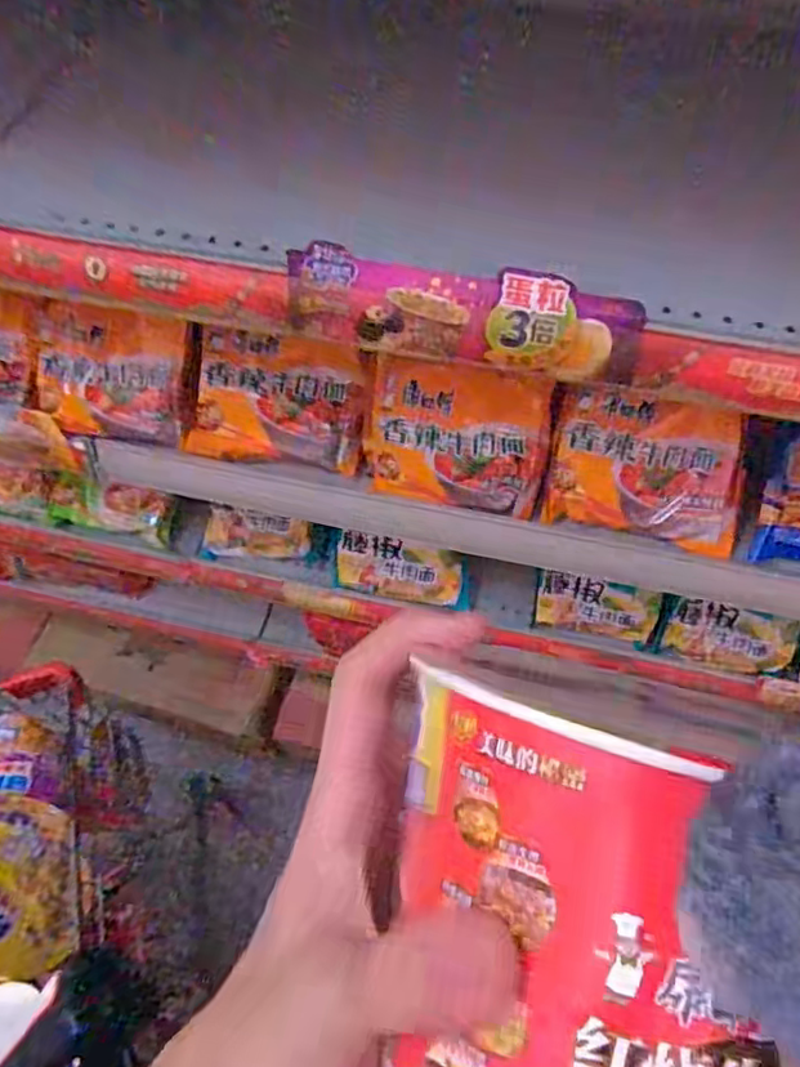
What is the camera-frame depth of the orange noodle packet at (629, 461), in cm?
59.3
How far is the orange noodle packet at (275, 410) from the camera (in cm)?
63.3
